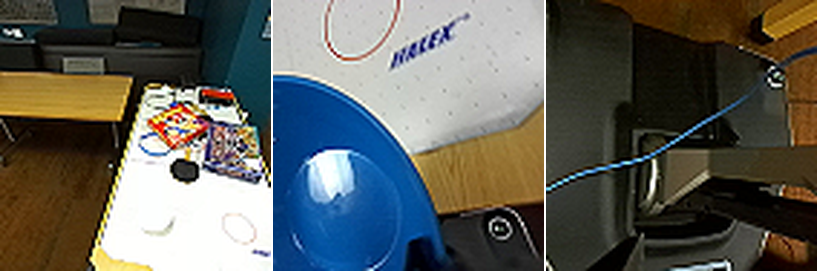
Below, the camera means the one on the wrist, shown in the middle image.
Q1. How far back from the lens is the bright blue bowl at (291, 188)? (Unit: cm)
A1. about 19.4 cm

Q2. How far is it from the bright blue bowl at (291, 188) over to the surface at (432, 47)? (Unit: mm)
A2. about 200 mm

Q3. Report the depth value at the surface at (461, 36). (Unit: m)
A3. about 0.268 m

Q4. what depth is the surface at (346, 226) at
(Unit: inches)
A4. about 6.9 in

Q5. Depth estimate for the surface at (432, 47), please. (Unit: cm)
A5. about 28.4 cm

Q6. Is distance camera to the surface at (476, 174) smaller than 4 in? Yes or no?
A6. no

